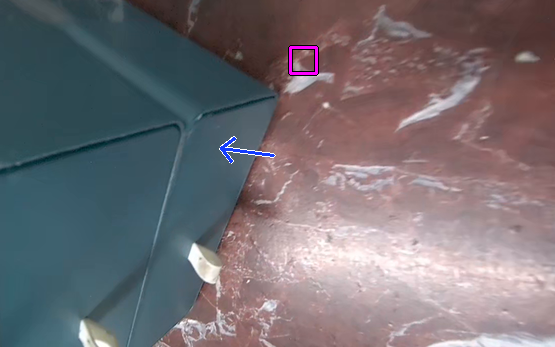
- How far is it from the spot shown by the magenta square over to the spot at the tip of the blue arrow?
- 6.1 centimetres
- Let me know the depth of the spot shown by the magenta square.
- 18.2 centimetres
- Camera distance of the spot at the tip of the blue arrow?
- 15.9 centimetres
